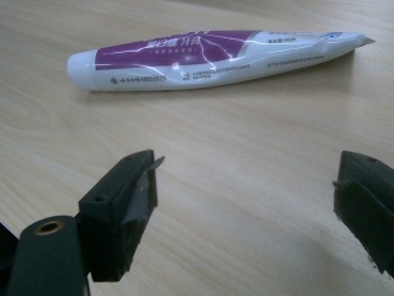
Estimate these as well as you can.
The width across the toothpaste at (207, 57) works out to 1.4 in.
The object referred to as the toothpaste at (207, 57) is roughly 7.8 in long.
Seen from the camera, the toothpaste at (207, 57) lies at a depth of 6.9 in.
